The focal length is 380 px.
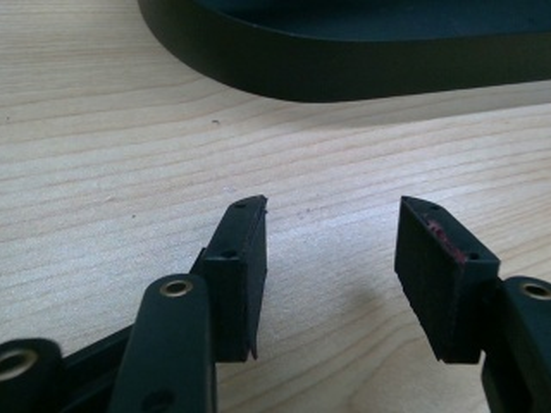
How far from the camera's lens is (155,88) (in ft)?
0.48

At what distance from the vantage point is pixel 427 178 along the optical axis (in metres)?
0.14

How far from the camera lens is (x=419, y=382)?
101 millimetres

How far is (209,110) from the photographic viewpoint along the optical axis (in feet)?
0.47

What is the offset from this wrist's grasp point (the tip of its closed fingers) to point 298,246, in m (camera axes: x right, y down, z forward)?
(-0.009, 0.005, 0.006)

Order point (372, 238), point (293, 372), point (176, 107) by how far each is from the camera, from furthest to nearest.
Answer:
1. point (176, 107)
2. point (372, 238)
3. point (293, 372)

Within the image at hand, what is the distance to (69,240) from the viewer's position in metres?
0.11

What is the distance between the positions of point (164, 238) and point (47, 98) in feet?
0.24

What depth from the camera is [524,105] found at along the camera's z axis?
0.17 meters

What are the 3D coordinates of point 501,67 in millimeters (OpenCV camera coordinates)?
(101, -62, 160)

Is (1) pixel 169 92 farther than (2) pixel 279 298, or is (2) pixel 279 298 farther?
(1) pixel 169 92

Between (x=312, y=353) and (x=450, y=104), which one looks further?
(x=450, y=104)

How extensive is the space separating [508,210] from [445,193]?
0.03m

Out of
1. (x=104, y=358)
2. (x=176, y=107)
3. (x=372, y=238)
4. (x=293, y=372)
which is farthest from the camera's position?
(x=176, y=107)

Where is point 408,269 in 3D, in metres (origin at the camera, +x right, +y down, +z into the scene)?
(0.033, 0.015, 0.090)

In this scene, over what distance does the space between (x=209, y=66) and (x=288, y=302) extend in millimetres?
96

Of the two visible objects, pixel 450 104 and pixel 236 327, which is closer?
pixel 236 327

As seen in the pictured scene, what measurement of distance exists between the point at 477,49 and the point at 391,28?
51 millimetres

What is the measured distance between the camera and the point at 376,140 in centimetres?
14.5

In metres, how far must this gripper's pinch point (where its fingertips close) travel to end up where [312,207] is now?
0.02

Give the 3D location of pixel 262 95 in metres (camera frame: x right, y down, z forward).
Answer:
(-0.005, -0.045, 0.150)

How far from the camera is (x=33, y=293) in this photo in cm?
10.5

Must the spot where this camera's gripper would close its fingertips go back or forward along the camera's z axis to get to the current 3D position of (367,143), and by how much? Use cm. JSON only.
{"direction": "forward", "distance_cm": 3.2}

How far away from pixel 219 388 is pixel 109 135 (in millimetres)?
92

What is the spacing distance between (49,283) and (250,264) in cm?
6.6

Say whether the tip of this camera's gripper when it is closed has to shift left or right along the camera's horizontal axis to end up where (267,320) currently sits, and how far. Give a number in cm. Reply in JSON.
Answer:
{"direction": "left", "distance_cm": 1.8}

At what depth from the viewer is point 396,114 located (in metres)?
0.15
